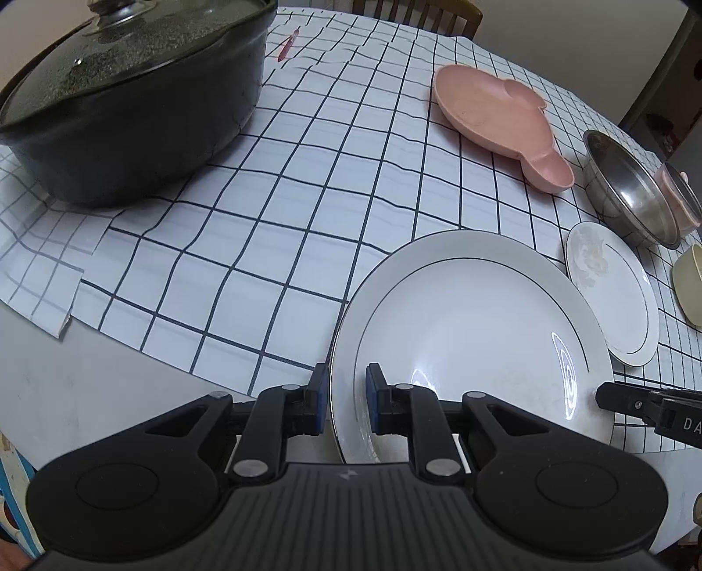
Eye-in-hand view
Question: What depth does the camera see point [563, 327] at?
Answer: 19.1 cm

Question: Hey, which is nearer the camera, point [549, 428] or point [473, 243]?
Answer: point [549, 428]

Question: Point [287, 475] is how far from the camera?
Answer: 5.8 cm

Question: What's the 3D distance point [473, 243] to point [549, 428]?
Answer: 14.2 cm

